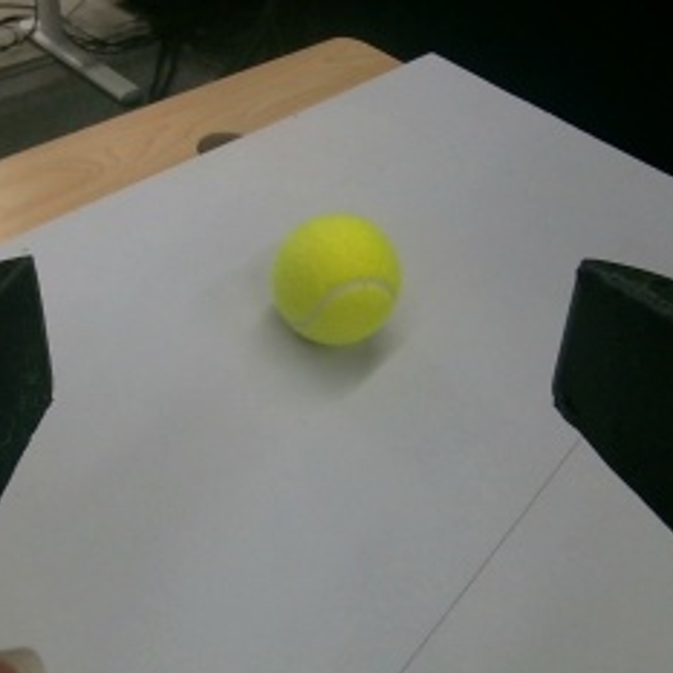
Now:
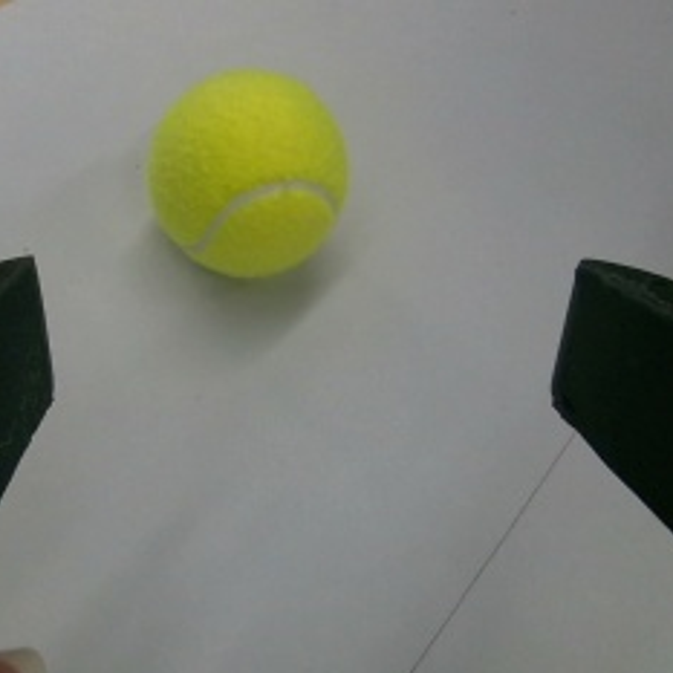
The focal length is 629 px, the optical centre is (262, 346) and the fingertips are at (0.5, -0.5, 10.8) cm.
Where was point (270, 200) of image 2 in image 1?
[355, 292]
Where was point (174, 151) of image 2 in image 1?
[293, 262]
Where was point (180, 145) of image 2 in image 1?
[297, 258]
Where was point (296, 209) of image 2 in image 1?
[370, 298]
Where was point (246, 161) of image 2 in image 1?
[341, 267]
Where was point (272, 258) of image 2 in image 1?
[352, 331]
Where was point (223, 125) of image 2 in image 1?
[325, 246]
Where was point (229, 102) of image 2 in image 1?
[328, 232]
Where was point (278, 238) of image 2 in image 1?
[357, 317]
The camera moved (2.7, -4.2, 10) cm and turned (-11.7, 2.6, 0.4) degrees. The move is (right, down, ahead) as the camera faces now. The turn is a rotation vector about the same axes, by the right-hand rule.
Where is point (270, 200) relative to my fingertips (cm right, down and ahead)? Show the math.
Same point in image 1: (355, 292)
Lens distortion: small
With the camera's turn undone = (355, 292) rotated by (11.7, -2.6, -0.4) degrees = (328, 159)
Disparity in x = 328 − 270 = 58 px
Pixels from centre = 328 − 262 = 66 px
Depth = (focal length × move right − pixels from centre × move ahead) / disparity = (629 × 2.7 − 66 × 10) / 58 = (1698.3 − 660) / 58 = 1038.3 / 58 = 17.9 cm
Right of the camera = (x − centre x) × depth / focal length = (270 − 262) × 17.9 / 629 = 0.2 cm
Down from the camera = (y − centre y) × depth / focal length = (200 − 346) × 17.9 / 629 = -4.2 cm
From the fingertips = (right, down, depth) − fingertips = (0.2, -4.2, 17.9) − (0.5, -0.5, 10.8) = (-0.3, -3.7, 7.1) cm
Would closing now pinch that exact spot? no
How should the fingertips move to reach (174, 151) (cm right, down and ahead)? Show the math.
Same point in image 1: (293, 262)
Lens distortion: small
With the camera's turn undone = (293, 262) rotated by (11.7, -2.6, -0.4) degrees = (264, 126)
Disparity in x = 264 − 174 = 90 px
Pixels from centre = 264 − 262 = 2 px
Depth = (focal length × move right − pixels from centre × move ahead) / disparity = (629 × 2.7 − 2 × 10) / 90 = (1698.3 − 20) / 90 = 1678.3 / 90 = 18.6 cm
Right of the camera = (x − centre x) × depth / focal length = (174 − 262) × 18.6 / 629 = -2.6 cm
Down from the camera = (y − centre y) × depth / focal length = (151 − 346) × 18.6 / 629 = -5.8 cm
From the fingertips = (right, down, depth) − fingertips = (-2.6, -5.8, 18.6) − (0.5, -0.5, 10.8) = (-3.1, -5.3, 7.8) cm
Would closing now pinch that exact spot? no
